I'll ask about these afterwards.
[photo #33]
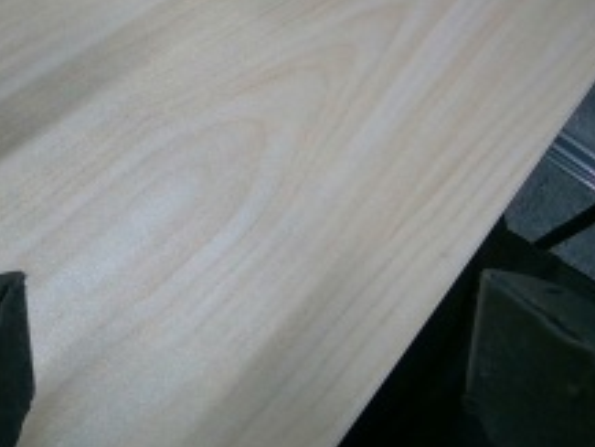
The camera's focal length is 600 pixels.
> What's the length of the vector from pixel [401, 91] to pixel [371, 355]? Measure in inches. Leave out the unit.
3.3
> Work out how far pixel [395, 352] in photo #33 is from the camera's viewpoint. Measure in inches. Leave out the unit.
5.3
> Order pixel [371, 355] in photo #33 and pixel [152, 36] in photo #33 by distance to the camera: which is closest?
pixel [371, 355] in photo #33
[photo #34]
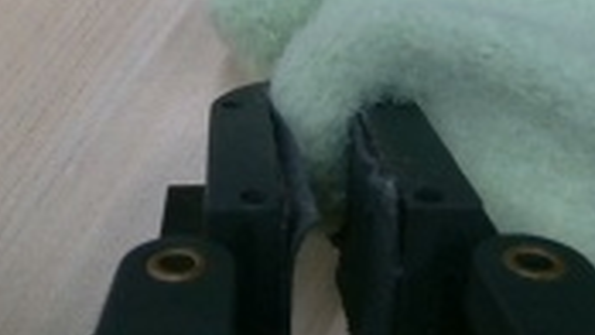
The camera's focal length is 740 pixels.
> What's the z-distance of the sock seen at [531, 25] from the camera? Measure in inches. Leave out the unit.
3.3
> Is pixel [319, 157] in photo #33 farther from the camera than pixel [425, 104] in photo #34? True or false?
True.
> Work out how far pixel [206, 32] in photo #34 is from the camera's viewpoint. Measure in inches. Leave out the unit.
5.3
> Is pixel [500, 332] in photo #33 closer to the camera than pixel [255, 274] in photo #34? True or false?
False.
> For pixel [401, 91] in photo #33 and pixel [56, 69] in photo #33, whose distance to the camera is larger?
pixel [401, 91] in photo #33
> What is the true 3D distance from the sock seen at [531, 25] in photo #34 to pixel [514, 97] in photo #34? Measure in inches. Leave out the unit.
0.4
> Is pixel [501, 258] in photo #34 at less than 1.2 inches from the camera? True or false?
False.
